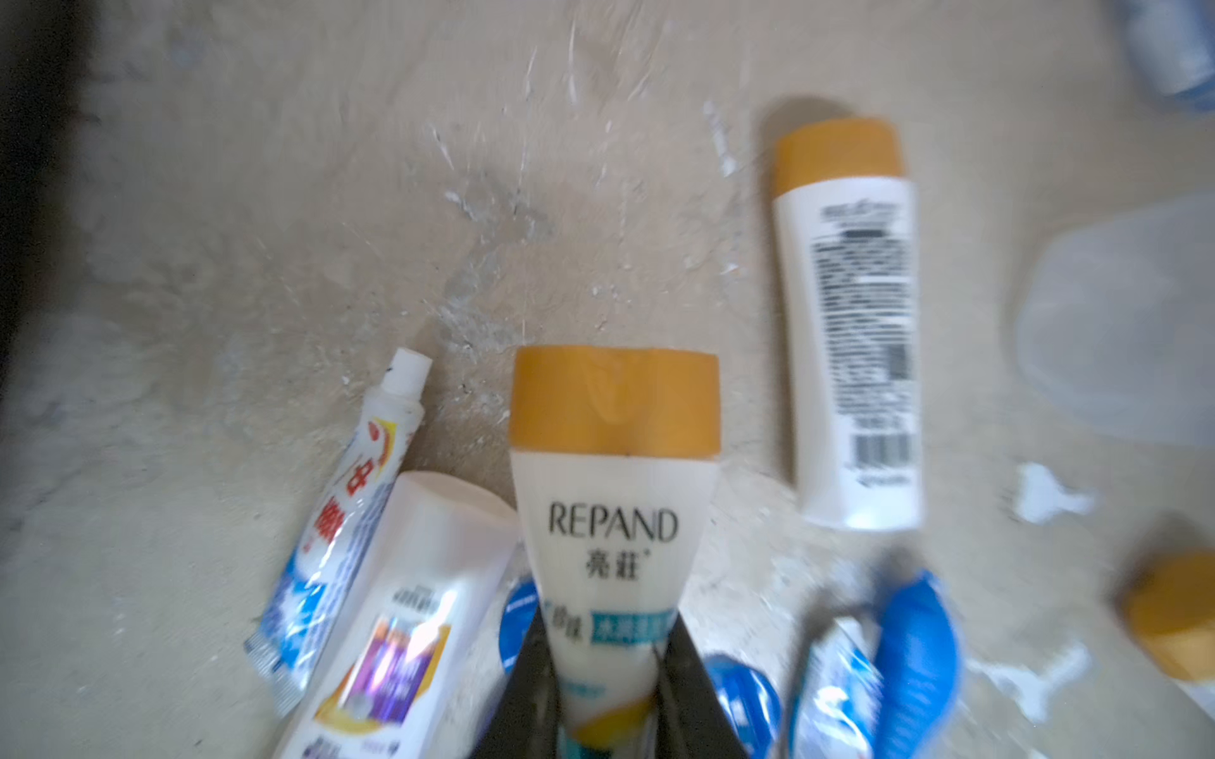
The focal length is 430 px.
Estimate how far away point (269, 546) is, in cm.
13.9
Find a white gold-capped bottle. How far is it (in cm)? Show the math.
Location: (615, 485)
Edge pixels: (525, 547), (695, 555)
Span in the image = √((695 - 525)² + (555 - 547)²) = 170 px
Real span ≈ 2.9 cm
Depth = focal length · real span / span in the image = 430 · 2.9 / 170 = 7.3 cm
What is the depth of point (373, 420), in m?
0.130
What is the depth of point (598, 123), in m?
0.149
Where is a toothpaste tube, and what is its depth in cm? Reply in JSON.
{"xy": [343, 527], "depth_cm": 12.2}
